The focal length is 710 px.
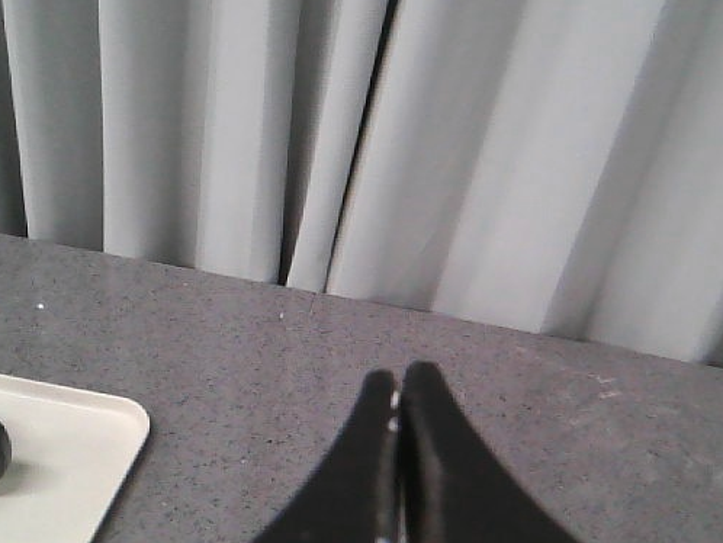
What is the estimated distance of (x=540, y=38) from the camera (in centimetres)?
62.5

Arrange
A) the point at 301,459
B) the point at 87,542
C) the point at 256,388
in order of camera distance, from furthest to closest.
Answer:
the point at 256,388 > the point at 301,459 > the point at 87,542

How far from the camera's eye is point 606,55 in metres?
0.598

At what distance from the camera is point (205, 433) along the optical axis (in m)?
0.596

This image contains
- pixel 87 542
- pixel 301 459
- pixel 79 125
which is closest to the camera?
pixel 87 542

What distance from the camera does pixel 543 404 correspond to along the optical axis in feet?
2.223

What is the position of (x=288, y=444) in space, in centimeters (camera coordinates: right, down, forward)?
(-5.9, 14.1, 59.8)

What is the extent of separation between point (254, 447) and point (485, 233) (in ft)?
1.051

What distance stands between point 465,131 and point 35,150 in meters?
0.430

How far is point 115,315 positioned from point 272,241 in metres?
0.165

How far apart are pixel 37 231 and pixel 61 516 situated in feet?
1.218

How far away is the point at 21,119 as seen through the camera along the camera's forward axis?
70.6 cm

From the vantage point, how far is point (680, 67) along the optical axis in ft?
2.062

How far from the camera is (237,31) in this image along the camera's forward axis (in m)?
0.626

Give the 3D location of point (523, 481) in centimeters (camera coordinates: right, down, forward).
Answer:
(13.4, 17.3, 60.0)

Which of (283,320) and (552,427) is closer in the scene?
(552,427)

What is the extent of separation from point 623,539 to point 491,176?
0.346m

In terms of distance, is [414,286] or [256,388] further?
[414,286]

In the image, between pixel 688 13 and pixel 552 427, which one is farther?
pixel 552 427

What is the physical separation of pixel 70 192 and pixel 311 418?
0.377 meters

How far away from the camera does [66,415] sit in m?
0.587

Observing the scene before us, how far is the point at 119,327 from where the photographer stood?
0.686 meters

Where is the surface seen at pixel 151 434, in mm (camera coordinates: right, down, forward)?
(-165, 128, 587)
